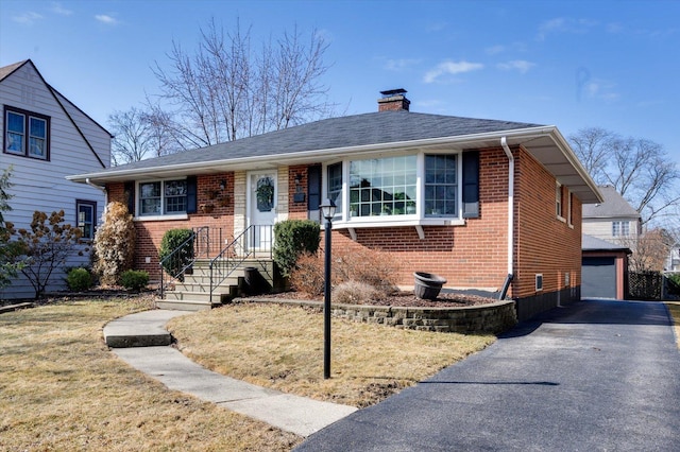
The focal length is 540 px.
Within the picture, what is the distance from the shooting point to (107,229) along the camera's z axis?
14.7 metres

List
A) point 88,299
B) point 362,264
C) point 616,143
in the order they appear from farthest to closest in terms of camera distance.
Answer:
1. point 616,143
2. point 88,299
3. point 362,264

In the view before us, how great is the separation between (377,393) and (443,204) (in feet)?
21.1

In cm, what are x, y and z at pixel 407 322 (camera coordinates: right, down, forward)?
(109, 155, 862)

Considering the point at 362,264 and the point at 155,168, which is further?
the point at 155,168

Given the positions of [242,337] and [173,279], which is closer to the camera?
[242,337]

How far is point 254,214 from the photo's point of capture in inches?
536

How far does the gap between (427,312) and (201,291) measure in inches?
207

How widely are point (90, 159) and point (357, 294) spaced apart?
45.2 feet

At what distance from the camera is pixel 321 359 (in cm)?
682

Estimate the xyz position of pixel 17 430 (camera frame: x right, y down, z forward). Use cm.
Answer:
(-256, 163, 425)

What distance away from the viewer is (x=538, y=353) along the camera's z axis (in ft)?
24.8

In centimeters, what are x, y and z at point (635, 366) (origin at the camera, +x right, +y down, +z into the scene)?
(376, 179, 680)

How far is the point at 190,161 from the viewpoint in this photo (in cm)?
1395

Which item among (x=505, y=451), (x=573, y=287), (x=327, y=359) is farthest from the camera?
(x=573, y=287)

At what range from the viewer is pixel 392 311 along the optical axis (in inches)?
344

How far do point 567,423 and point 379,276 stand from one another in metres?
5.78

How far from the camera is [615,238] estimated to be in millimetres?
37406

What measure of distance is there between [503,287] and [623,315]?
4158 mm

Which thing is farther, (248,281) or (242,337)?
(248,281)

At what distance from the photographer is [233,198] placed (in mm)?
13805

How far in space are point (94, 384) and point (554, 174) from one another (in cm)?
1213

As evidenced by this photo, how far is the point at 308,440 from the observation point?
407 cm
